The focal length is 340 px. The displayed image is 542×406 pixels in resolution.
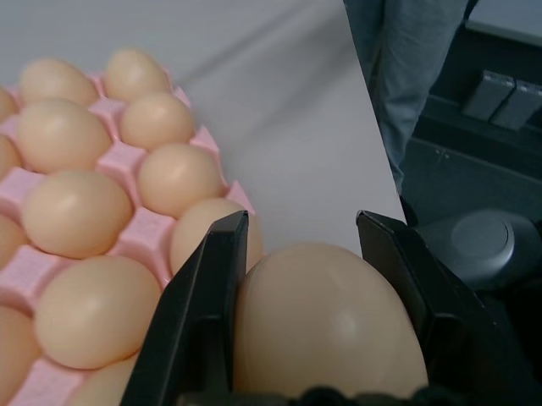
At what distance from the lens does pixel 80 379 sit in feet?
0.337

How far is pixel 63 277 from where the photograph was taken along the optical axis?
11.5cm

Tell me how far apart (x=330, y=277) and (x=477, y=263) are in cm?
33.9

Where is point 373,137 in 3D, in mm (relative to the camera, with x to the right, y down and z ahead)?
(75, -49, 244)

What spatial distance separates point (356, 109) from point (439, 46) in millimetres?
685

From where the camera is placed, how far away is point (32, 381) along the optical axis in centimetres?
10.5

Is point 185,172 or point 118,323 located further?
point 185,172

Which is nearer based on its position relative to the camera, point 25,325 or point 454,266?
point 25,325

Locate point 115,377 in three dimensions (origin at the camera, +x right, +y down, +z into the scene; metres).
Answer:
(-0.048, 0.054, 0.102)

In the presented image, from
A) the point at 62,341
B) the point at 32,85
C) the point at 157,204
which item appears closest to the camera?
the point at 62,341

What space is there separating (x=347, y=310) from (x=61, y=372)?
95 millimetres

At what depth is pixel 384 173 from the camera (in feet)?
0.729

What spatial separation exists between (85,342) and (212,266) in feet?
0.212

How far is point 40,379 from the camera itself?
0.104 meters

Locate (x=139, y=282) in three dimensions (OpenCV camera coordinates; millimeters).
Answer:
(-49, 29, 123)

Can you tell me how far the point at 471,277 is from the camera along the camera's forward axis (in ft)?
1.119

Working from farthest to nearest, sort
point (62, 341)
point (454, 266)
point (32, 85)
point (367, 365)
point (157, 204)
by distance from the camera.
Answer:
point (454, 266)
point (32, 85)
point (157, 204)
point (62, 341)
point (367, 365)

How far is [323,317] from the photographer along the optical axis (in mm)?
64

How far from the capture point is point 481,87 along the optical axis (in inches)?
41.17

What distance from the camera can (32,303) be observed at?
0.392ft

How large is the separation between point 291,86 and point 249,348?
248 millimetres

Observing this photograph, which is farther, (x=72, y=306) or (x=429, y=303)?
(x=72, y=306)

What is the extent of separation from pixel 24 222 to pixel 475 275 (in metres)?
0.377
